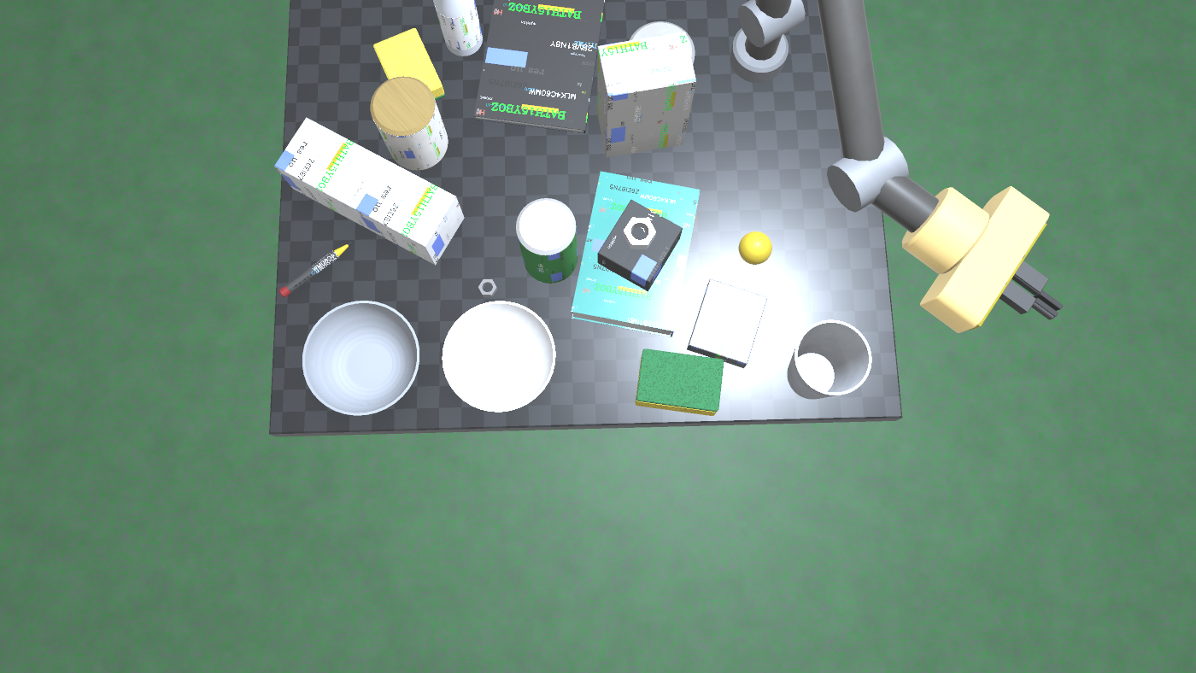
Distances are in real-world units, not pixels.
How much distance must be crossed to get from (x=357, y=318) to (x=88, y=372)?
999 millimetres

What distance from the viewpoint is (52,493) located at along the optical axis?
1.806 metres

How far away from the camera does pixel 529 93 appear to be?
121.9cm

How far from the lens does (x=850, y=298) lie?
3.846 feet

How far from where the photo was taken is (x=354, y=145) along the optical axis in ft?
3.719

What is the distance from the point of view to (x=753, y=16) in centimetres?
111.4

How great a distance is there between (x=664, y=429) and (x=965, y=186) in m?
0.783

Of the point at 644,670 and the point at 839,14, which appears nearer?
the point at 839,14

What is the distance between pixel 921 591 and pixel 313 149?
4.313 feet

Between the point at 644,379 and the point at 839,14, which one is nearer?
the point at 839,14

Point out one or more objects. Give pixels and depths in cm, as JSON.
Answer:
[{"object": "box", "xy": [371, 190], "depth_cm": 112.1}, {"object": "sponge", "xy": [679, 382], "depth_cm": 110.7}]

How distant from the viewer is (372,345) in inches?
45.40

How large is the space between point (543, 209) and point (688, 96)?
8.16 inches

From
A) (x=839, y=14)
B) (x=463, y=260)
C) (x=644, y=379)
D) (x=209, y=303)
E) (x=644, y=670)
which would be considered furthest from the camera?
(x=209, y=303)

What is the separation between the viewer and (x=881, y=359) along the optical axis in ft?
3.792

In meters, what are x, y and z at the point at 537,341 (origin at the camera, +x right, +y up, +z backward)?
(-0.071, -0.006, -1.146)

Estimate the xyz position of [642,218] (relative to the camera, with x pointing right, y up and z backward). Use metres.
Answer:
(0.051, 0.134, -1.098)

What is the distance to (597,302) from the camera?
1.136 meters
